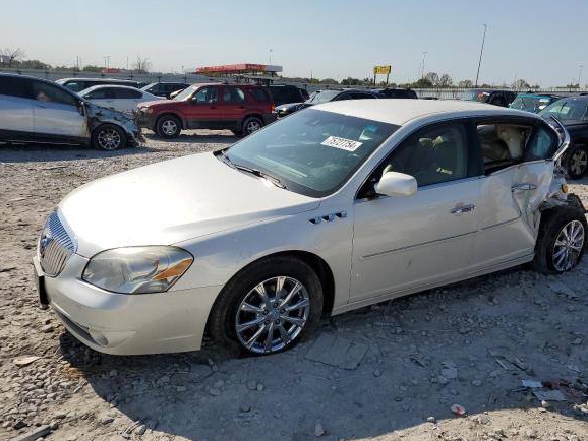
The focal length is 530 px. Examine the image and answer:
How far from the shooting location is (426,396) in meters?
3.14

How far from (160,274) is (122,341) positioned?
44cm

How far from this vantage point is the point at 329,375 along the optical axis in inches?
130

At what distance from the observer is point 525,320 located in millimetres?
4188

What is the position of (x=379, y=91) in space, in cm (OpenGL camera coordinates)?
(340, 508, -2083)

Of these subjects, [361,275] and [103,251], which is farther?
[361,275]

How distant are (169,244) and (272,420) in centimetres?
113

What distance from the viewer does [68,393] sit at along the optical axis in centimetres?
303

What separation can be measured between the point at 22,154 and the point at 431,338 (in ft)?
32.7

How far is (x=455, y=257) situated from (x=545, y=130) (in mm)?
1763

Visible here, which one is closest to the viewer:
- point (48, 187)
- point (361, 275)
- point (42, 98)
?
point (361, 275)

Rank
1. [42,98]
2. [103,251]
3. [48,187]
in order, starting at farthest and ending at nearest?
[42,98] > [48,187] > [103,251]

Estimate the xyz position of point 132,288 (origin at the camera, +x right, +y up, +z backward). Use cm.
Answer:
(-89, -37, -294)

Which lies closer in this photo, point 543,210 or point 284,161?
point 284,161

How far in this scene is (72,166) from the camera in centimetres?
995

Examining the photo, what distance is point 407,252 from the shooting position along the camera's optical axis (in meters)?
3.83

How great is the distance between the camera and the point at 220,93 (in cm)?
1616

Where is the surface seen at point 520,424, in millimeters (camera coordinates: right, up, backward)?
(1273, -1146, -2937)

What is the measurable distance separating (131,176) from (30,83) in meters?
8.28

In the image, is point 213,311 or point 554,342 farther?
point 554,342

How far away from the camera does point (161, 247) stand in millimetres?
2994

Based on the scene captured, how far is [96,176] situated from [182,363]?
659cm

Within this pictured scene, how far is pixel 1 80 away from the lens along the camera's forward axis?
10.8 m
